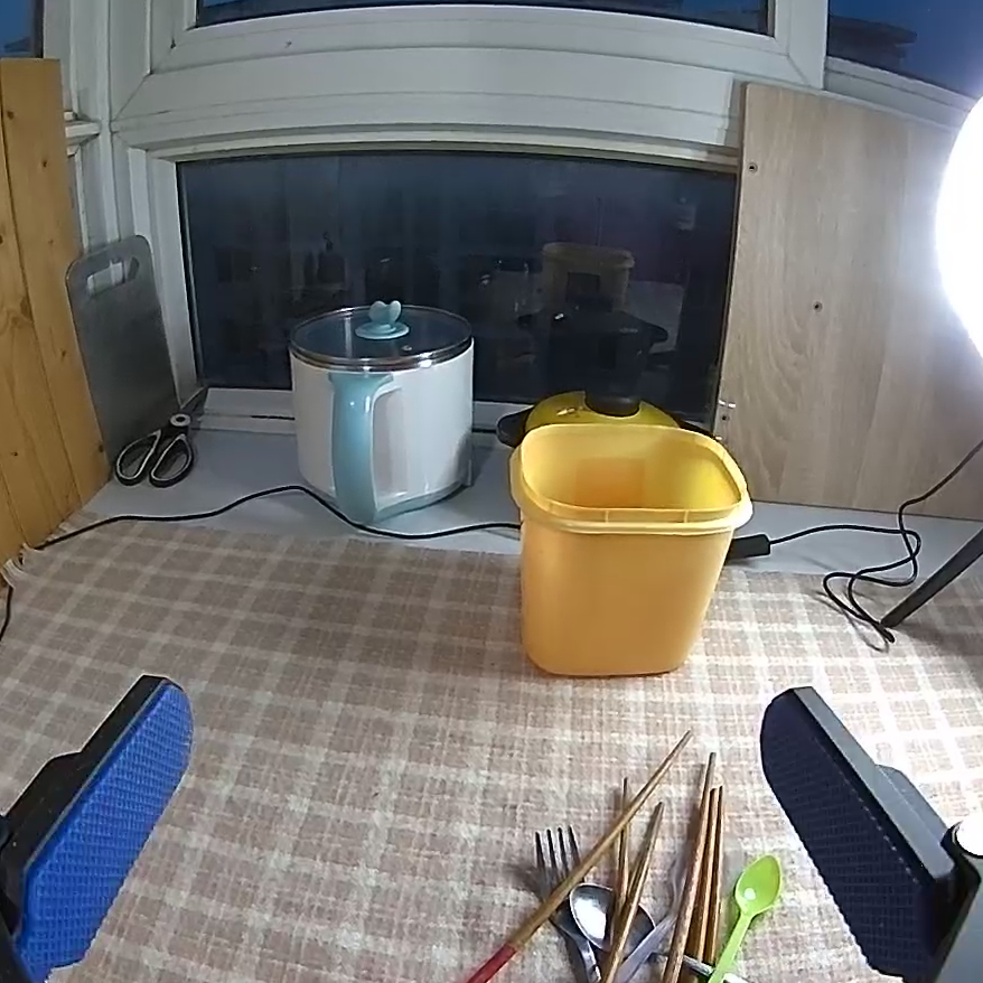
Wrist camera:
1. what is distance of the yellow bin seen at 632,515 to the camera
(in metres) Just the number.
0.378
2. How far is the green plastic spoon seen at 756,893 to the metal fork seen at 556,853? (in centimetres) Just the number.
11.4
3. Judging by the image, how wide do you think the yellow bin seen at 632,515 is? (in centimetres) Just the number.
12.6
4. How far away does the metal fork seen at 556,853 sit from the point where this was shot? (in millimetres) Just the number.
339
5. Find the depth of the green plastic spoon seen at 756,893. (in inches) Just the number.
11.9
